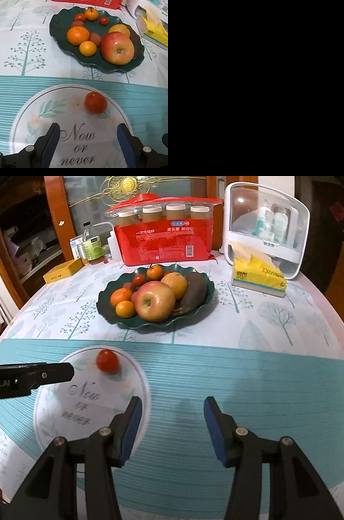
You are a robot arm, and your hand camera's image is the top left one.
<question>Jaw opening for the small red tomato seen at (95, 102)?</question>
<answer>about 3.6 cm</answer>
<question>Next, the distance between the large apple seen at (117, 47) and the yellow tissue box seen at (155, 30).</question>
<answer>about 25.2 cm</answer>
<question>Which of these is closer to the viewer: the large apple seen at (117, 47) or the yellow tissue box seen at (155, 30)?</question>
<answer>the large apple</answer>
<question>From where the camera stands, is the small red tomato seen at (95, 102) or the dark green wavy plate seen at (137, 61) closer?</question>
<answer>the small red tomato</answer>
